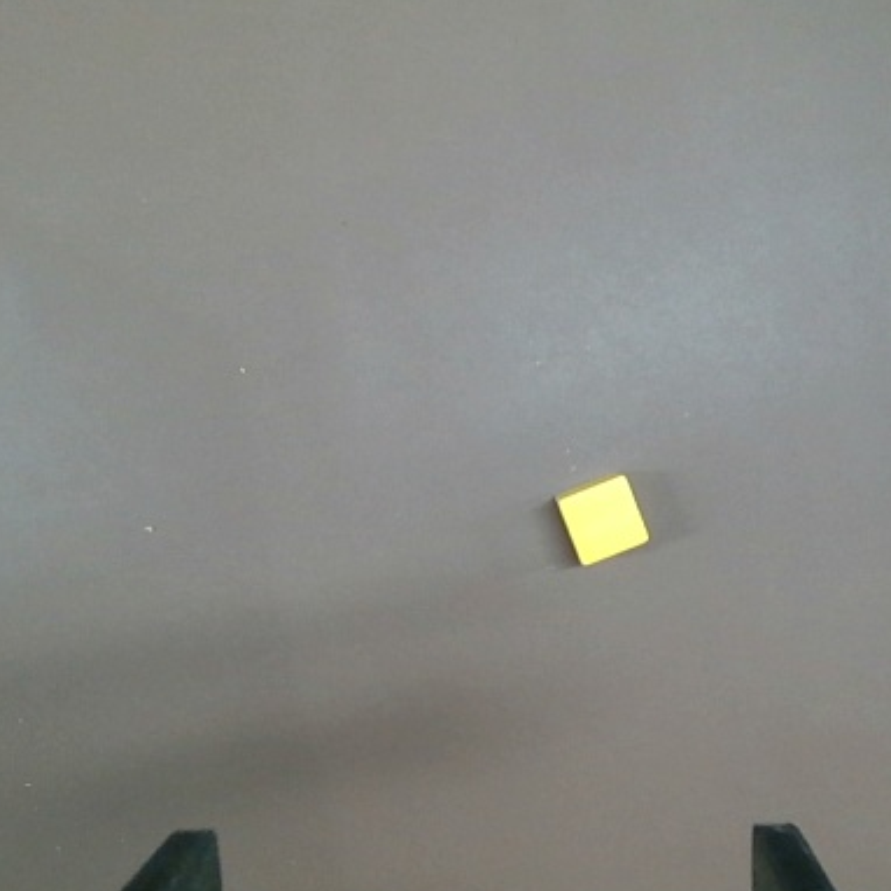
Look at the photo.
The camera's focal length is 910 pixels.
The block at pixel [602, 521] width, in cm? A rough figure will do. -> 6cm
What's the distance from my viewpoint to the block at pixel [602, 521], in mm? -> 664mm
